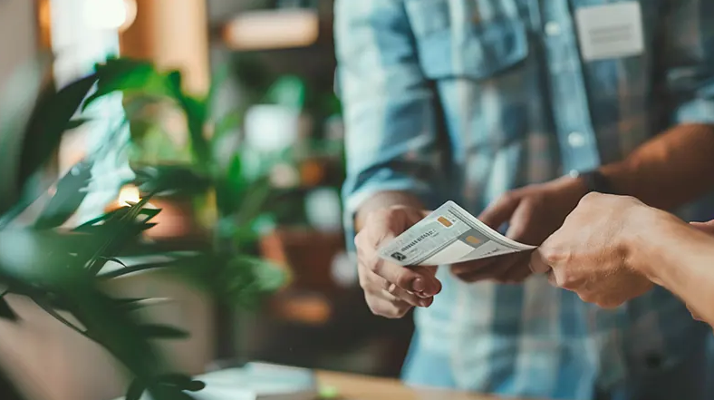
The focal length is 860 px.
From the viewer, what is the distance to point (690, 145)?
40.9 inches

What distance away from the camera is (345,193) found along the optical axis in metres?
1.13

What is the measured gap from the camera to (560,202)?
0.85m

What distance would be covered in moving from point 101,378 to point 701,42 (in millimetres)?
1507

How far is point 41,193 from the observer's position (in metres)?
0.78

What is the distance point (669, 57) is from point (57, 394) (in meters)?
1.55

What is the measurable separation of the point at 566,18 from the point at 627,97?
133 millimetres

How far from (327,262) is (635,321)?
1.23 meters

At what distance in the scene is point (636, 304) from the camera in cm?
115

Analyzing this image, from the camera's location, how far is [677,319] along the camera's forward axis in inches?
45.7

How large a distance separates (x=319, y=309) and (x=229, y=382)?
1.20 meters

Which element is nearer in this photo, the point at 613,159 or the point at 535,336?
the point at 613,159

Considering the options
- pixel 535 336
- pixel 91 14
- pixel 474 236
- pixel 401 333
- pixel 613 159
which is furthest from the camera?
pixel 91 14

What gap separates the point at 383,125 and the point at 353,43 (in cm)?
15

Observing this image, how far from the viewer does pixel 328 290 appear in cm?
231

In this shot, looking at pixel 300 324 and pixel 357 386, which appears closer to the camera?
pixel 357 386

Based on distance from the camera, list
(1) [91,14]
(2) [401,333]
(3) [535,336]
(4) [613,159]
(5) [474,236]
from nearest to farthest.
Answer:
(5) [474,236] → (4) [613,159] → (3) [535,336] → (2) [401,333] → (1) [91,14]

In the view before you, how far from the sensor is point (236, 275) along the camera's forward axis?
1099mm

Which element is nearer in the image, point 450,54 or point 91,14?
point 450,54

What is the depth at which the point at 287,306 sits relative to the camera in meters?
2.36

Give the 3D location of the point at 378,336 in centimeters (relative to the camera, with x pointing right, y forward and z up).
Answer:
(5, 212, -34)

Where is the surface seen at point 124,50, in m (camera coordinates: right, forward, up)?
(-0.61, 2.26, 0.39)

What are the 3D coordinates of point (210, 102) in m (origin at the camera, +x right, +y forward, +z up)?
(-0.35, 2.04, 0.23)
